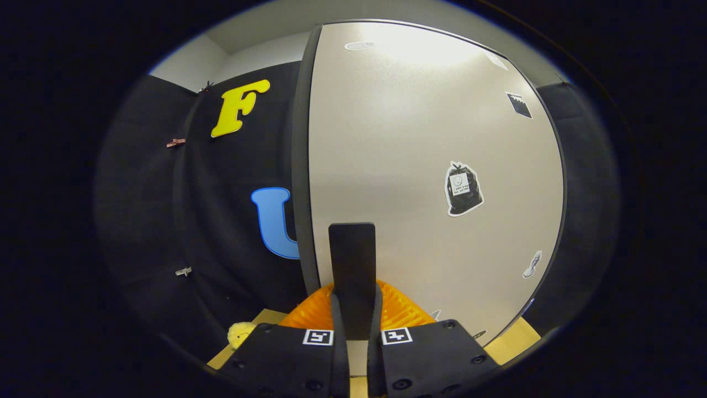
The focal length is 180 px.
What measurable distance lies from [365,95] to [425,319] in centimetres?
19.8

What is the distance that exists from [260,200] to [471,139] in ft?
2.07

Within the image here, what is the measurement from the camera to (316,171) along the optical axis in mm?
141

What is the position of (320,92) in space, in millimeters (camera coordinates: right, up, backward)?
(-35, 121, -134)

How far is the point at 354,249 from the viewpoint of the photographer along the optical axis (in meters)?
0.12

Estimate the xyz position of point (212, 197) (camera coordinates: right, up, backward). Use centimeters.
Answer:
(-59.1, 4.0, -56.5)

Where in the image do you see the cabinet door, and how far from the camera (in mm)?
[420,138], 139 mm

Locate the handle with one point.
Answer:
(352,260)

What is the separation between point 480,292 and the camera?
15.9 cm

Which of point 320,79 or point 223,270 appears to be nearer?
point 320,79

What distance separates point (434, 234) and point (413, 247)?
23 mm

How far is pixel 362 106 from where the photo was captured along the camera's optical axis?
13.6 cm

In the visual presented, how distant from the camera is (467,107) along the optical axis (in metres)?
0.14

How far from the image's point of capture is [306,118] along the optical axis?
137mm

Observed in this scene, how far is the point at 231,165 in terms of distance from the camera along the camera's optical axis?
1.853ft

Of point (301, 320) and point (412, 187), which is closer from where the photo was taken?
point (301, 320)

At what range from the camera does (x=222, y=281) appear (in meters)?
0.58

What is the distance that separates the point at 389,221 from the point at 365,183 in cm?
4.1
